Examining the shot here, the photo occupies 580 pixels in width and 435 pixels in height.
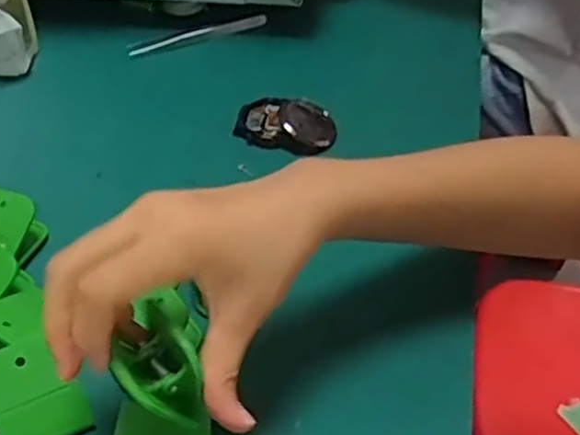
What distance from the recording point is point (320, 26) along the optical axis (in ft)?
2.060

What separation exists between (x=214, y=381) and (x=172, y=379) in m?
0.020

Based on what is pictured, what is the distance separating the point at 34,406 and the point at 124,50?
1.180 ft

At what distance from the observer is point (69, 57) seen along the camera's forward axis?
0.605 metres

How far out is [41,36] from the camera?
1.981 ft

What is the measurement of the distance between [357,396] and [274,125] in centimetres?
22.1

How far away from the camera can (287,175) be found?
33.3cm

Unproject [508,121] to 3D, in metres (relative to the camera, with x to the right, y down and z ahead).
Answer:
(0.239, -0.103, 0.821)

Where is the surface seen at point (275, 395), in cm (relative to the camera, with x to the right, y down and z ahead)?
(-0.9, 9.7, 36.8)

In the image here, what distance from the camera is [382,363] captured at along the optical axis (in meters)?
0.394

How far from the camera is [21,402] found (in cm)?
33.3

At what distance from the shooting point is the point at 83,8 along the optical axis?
2.041ft

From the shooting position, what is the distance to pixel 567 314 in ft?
2.277

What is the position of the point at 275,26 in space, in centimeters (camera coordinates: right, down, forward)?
(-1.7, -16.9, 63.9)

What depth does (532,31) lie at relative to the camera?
762mm
